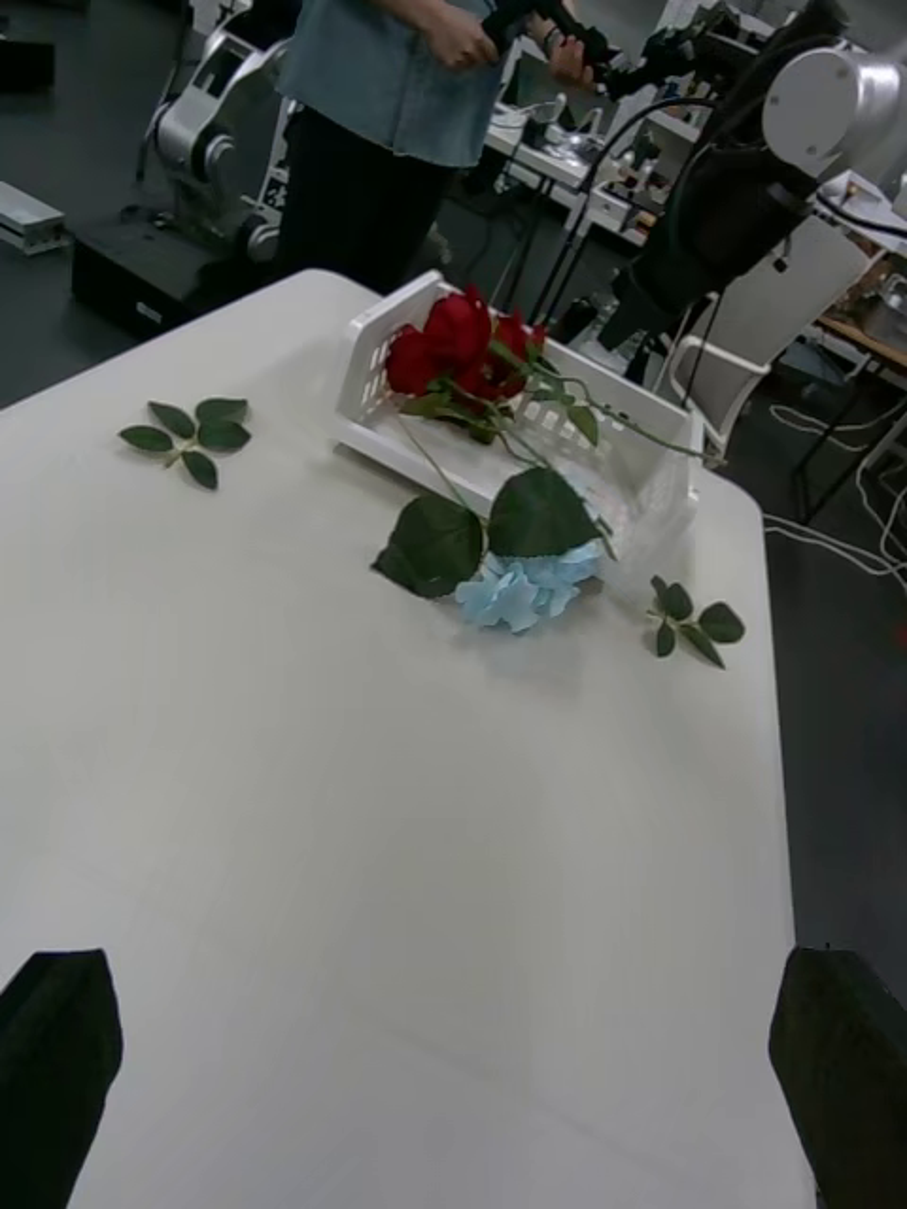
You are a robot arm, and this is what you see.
Q1. If the image were rotated by 180 degrees, would the red rose near (410, 363) lie to the right or left of the leaf sprig near (216, 425)? Answer in JSON.
A1. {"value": "left"}

Q2. If a cover slid in from the right edge of the image, would the leaf sprig near (216, 425) be hidden after or before the red rose near (410, 363)? Answer in JSON.
A2. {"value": "after"}

